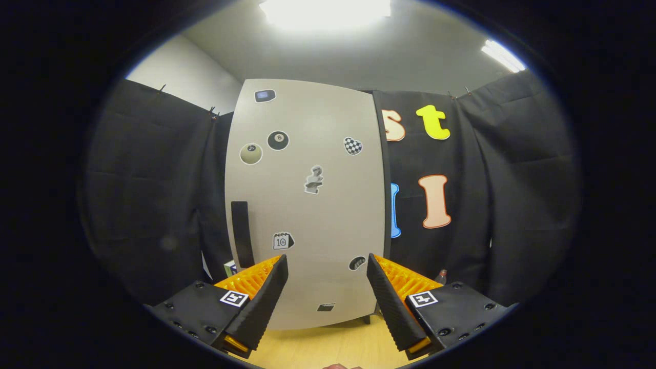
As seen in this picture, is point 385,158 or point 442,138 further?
point 442,138

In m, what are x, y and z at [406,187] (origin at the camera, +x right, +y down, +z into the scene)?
(0.371, -0.019, 0.784)

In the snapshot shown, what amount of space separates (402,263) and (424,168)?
0.57m

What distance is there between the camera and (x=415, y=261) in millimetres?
735

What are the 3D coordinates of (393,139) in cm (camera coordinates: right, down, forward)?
(32.4, -31.4, 81.5)

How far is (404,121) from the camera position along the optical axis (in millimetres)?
815

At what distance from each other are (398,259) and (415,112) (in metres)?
0.95

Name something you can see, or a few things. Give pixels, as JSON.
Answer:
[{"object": "calendar sticker", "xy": [282, 240]}, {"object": "checkered heart", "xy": [353, 145]}, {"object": "shoe cabinet", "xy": [308, 205]}, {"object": "dark vertical handle", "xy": [241, 232]}, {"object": "light wooden floor", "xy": [328, 343]}, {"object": "ceiling light", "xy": [325, 11]}]

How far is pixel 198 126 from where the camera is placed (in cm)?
74.3

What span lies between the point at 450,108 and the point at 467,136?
9.53 inches

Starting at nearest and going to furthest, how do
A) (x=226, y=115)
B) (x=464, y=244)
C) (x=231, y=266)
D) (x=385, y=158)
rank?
(x=385, y=158), (x=231, y=266), (x=464, y=244), (x=226, y=115)

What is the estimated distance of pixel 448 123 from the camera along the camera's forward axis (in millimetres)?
763

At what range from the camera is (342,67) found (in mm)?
1212

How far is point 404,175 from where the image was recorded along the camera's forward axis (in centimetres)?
79.2

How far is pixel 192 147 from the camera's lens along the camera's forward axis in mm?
728

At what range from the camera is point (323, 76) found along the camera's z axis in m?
1.27

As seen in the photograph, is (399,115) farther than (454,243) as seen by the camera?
Yes

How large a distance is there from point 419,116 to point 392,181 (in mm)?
496
